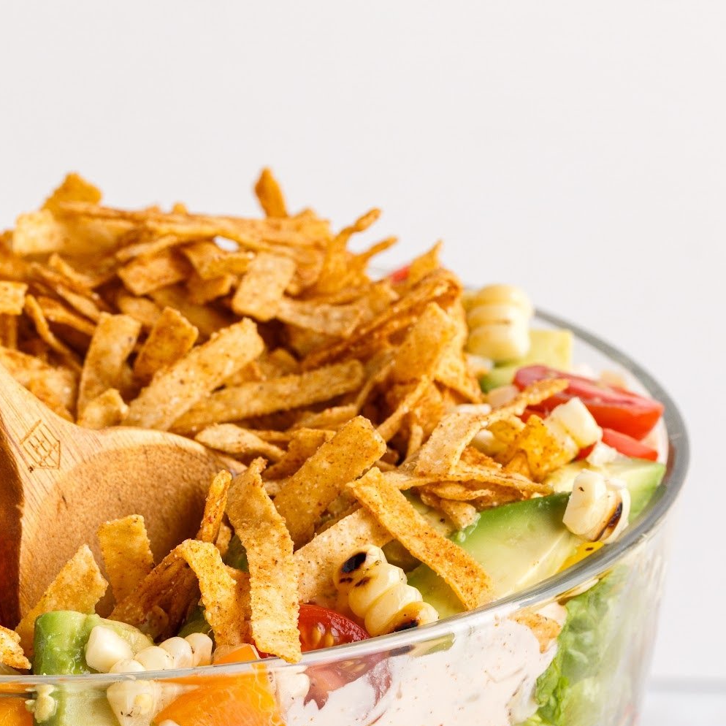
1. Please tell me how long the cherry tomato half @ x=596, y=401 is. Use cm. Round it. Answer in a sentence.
It's about 3cm long.
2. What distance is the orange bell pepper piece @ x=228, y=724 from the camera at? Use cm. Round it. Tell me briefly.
Looks like 38cm.
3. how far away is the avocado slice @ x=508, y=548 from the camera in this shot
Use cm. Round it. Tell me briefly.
About 44cm from the camera.
